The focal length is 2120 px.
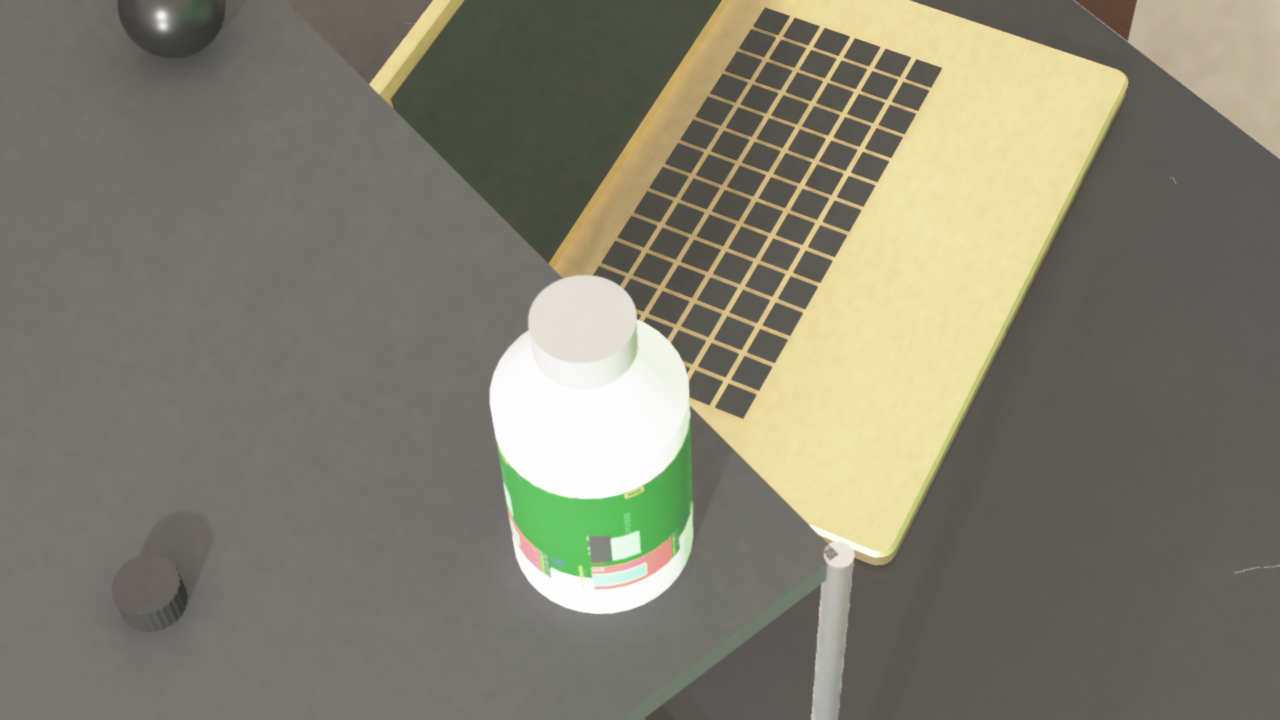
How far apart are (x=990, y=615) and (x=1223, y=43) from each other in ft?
2.992

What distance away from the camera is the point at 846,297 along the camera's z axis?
111.7cm

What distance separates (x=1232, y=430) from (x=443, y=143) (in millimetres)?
424

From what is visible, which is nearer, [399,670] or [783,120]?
[399,670]

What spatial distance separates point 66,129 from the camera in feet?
2.586

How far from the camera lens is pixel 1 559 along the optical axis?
685mm

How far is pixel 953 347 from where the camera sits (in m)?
1.096

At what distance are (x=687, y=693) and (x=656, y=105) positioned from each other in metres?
0.355

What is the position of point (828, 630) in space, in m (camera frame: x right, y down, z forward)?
(0.063, 0.090, 0.709)

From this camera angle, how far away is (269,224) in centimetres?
75.9

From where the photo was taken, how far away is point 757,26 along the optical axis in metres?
1.227

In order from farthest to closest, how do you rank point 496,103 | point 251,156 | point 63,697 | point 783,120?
1. point 783,120
2. point 496,103
3. point 251,156
4. point 63,697

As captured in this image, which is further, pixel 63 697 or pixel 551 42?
pixel 551 42

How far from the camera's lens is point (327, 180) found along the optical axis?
0.770 m

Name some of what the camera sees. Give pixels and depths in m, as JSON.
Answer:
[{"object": "laptop", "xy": [778, 205], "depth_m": 1.153}]

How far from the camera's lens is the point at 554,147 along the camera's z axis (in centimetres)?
109.2

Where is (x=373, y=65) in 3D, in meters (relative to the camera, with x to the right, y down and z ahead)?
(-0.156, -0.172, 1.238)

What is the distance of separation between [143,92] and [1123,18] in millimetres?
1710
